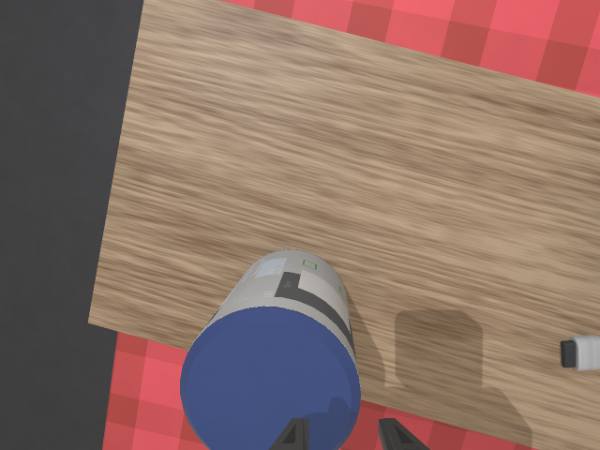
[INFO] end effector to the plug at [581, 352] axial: 136 millimetres
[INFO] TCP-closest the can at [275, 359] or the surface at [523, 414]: the can at [275, 359]
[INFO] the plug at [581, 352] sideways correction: right by 166 millimetres
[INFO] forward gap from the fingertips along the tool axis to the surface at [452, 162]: 148 millimetres
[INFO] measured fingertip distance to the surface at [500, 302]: 190 millimetres
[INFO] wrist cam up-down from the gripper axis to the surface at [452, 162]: up by 73 millimetres
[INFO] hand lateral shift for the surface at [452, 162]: right by 82 millimetres
